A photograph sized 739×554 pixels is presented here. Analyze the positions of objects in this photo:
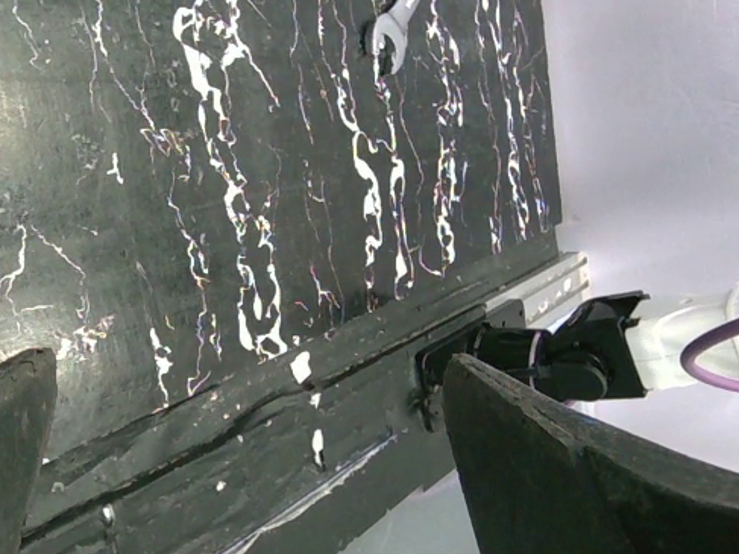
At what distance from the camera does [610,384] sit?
539 mm

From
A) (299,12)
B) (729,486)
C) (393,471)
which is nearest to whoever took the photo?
(729,486)

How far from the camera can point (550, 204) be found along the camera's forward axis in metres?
0.795

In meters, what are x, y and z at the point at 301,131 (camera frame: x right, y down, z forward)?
(-0.047, -0.098, 0.442)

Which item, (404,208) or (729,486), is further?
(404,208)

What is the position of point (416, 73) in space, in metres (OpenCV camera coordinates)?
(0.037, -0.169, 0.562)

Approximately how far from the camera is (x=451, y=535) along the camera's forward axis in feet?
1.987

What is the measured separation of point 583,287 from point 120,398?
2.184 ft

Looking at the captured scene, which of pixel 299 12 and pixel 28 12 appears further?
pixel 299 12

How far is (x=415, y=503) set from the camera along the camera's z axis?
55.5 centimetres

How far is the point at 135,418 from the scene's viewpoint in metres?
0.333

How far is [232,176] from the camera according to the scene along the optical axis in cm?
39.1

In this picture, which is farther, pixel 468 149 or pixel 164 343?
pixel 468 149

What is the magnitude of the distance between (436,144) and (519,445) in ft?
1.628

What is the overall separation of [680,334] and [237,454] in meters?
0.325

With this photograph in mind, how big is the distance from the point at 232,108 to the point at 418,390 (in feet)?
0.947

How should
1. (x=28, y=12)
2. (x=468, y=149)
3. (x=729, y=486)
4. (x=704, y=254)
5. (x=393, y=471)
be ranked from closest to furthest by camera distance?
1. (x=729, y=486)
2. (x=28, y=12)
3. (x=393, y=471)
4. (x=468, y=149)
5. (x=704, y=254)

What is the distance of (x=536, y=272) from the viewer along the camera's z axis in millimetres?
767

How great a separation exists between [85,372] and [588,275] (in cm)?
68.9

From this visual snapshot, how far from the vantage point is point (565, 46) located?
0.794 meters

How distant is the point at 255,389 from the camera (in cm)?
41.2

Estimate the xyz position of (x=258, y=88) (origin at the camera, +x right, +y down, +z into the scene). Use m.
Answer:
(-0.070, -0.119, 0.409)
